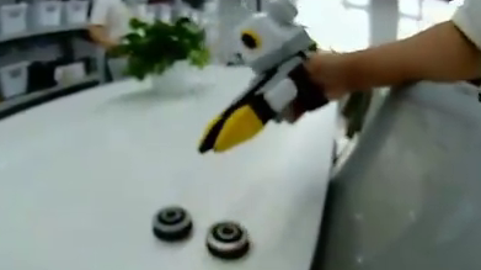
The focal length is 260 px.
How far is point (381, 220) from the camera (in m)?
0.23
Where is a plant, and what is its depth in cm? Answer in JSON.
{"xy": [158, 45], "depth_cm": 81.5}
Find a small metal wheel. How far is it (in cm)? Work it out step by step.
Location: (171, 221)
Edges: (153, 223), (192, 223)
Apparent size = 192 - 153 = 39 px
Real size ≈ 4.1 cm
Depth = focal length * real size / apparent size = 260 * 4.1 / 39 = 27.3 cm
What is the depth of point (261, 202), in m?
0.32
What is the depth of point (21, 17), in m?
1.46
